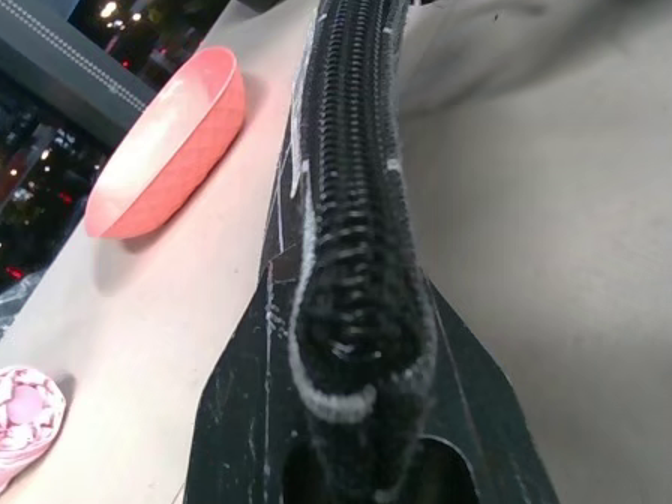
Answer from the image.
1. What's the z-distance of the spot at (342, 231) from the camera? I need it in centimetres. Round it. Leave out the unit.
6
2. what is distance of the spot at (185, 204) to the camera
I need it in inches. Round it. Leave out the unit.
15
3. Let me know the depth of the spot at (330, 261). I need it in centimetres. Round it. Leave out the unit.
6
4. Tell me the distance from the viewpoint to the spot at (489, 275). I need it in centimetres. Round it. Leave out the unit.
15
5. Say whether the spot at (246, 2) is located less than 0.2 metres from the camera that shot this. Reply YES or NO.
NO.
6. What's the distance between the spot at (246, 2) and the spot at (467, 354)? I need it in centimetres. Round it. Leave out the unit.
49
